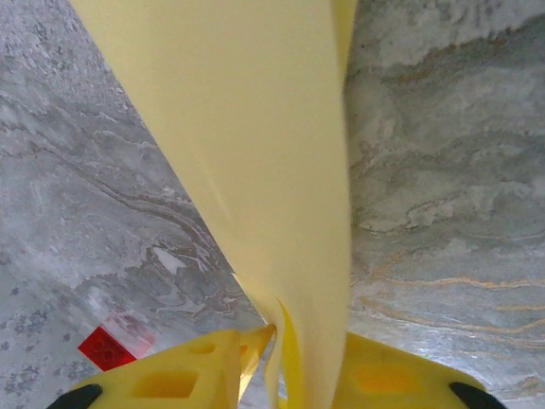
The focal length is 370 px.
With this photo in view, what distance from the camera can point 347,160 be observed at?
3.41 inches

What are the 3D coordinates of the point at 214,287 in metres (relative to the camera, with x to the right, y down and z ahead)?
(-0.028, 0.040, 0.177)

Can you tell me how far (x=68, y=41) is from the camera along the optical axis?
0.116m

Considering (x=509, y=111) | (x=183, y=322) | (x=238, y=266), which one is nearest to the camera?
(x=509, y=111)

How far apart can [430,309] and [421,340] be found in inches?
0.69

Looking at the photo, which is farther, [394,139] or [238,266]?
[238,266]

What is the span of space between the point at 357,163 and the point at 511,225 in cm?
3.4

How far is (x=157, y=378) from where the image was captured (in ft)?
0.232

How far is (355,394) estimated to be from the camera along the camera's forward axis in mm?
60

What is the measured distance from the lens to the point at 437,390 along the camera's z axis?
2.38 inches

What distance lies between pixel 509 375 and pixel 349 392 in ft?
0.234

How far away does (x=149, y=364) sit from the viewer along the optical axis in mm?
71

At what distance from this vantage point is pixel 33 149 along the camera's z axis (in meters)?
0.191

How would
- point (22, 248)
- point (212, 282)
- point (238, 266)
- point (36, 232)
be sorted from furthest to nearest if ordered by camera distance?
point (22, 248) → point (36, 232) → point (212, 282) → point (238, 266)

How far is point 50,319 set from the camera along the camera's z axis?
2.001 ft

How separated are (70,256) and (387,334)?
261 millimetres

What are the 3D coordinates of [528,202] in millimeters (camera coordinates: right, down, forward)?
(49, 0, 70)

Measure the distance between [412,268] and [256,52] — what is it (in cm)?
6.7

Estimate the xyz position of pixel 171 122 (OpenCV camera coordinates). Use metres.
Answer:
(-0.030, -0.024, 0.110)

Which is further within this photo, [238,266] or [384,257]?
[238,266]

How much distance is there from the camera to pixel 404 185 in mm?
82

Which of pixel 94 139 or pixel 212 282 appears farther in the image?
pixel 212 282

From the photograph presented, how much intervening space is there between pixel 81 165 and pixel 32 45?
56 mm
